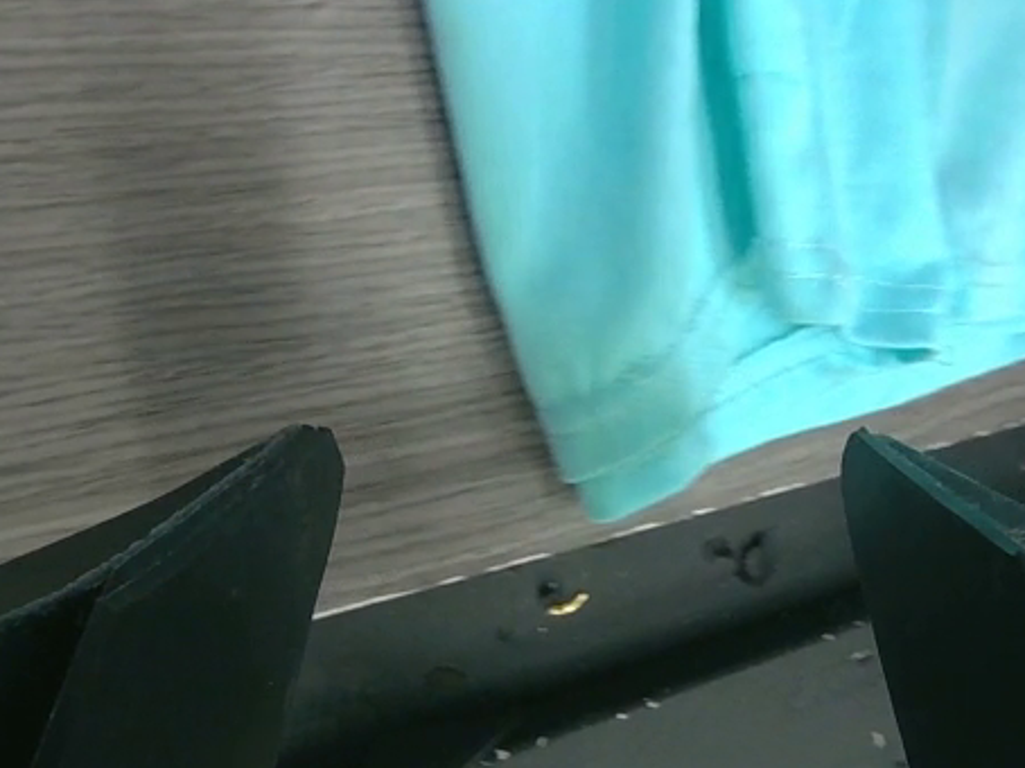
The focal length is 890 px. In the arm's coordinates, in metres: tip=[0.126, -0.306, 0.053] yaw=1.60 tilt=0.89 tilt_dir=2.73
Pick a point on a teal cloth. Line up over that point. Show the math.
Teal cloth: at (804, 77)
Where the gripper would land: (502, 424)
Error right in the image ≈ 0.059 m
Error up in the image ≈ 0.071 m
Image right, in the arm's axes = (cos(yaw), sin(yaw)) = (cos(1.60), sin(1.60)) = (-0.029, 1.000)
Image up, in the arm's axes = (-sin(yaw), cos(yaw)) = (-1.000, -0.029)
Move = error right · image right + error up · image up = 0.059 · (-0.029, 1.000) + 0.071 · (-1.000, -0.029) = (-0.073, 0.057) m
New position = tip + move = (0.126, -0.306) + (-0.073, 0.057) = (0.053, -0.249) m
Length of the move = √((-0.073)² + 0.057²) = 0.093 m
Lined up already (within 0.02 m)? 0.093 ≥ 0.02, so no
